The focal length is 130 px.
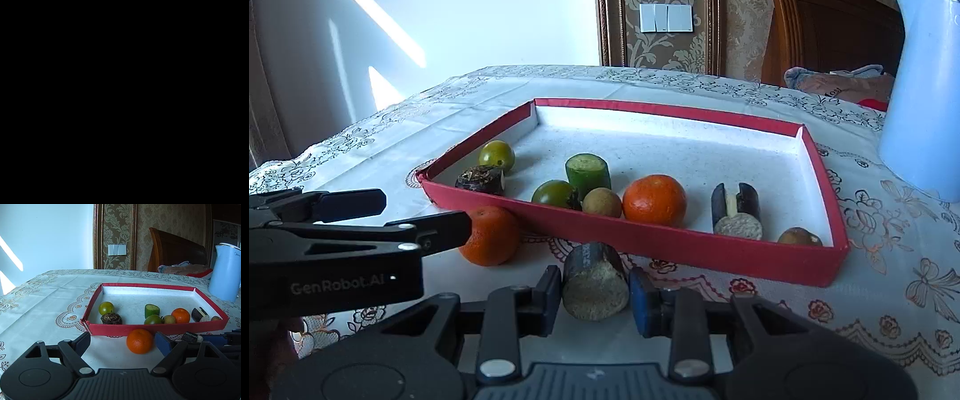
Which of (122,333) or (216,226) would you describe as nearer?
(122,333)

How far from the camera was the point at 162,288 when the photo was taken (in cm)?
37.9

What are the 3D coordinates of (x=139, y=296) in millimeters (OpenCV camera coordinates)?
(57, -17, 375)

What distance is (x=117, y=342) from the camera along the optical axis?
210 mm

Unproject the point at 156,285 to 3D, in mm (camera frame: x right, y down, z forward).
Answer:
(110, -52, 377)

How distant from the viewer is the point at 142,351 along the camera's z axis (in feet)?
0.578

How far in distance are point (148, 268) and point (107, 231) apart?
61.8 cm

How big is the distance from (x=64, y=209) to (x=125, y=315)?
90.1 cm

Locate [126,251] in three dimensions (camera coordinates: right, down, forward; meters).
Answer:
(0.051, -0.444, 1.044)

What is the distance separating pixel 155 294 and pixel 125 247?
77.6 centimetres

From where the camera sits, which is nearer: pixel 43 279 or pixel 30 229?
pixel 43 279

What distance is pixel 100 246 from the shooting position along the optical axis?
0.884 meters

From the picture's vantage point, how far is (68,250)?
0.816 meters

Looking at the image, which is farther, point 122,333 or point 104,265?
point 104,265

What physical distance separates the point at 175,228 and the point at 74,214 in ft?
4.316

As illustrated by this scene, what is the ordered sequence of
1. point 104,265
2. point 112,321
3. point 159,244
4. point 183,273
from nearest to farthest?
point 112,321, point 104,265, point 183,273, point 159,244

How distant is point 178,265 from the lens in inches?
54.58

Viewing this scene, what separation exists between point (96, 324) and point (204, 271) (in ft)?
5.697

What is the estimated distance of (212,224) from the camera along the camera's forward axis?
2.166 meters

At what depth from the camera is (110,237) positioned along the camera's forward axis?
35.72 inches

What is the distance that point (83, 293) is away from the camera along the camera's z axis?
395 mm

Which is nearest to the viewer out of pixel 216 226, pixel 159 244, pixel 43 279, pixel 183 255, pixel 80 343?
pixel 80 343

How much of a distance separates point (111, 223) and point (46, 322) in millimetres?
906
